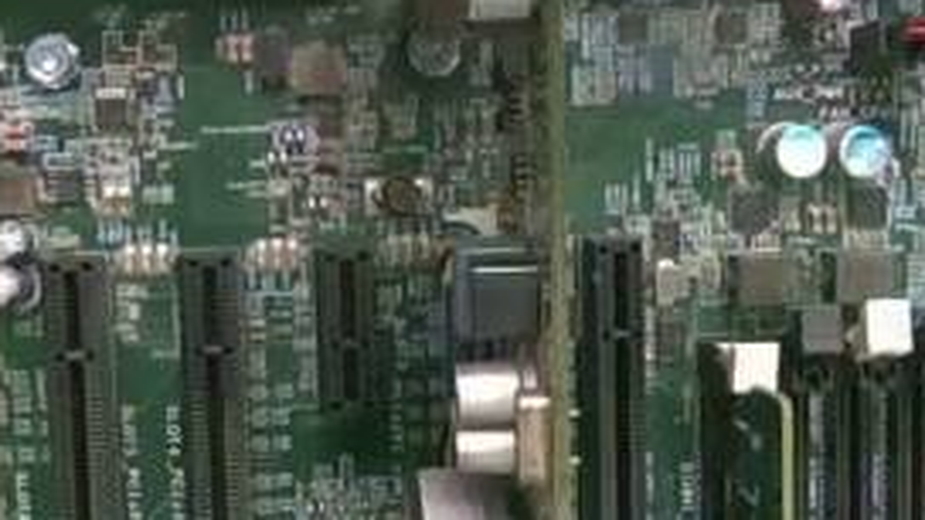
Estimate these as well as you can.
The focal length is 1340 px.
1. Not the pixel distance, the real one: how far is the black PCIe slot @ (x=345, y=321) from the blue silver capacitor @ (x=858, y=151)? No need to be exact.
The black PCIe slot @ (x=345, y=321) and the blue silver capacitor @ (x=858, y=151) are 0.08 metres apart.
